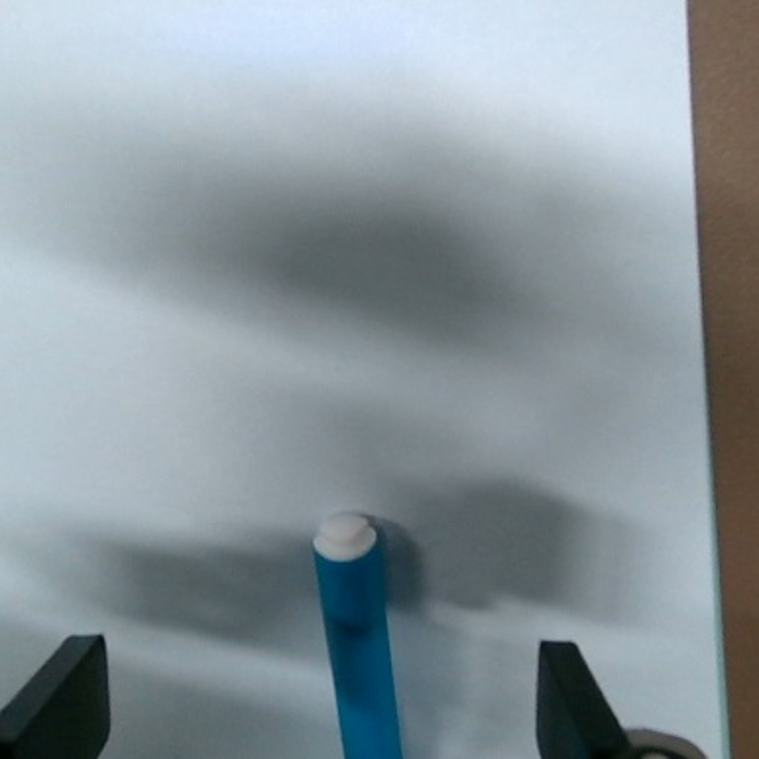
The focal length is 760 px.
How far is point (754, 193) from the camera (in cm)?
16.4
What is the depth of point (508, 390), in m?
0.178
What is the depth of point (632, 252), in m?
0.167
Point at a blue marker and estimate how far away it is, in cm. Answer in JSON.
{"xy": [347, 549], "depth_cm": 18.1}
